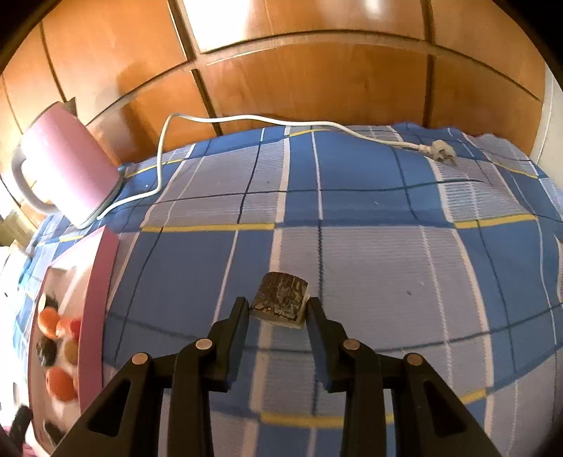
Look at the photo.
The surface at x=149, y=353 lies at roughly 0.138 m from the camera.
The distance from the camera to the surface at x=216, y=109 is 0.319 m.
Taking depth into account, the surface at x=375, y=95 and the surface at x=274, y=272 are 0.337 m apart.
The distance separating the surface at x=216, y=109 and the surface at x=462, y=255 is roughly 0.410 m.
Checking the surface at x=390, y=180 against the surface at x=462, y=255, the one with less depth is the surface at x=462, y=255.
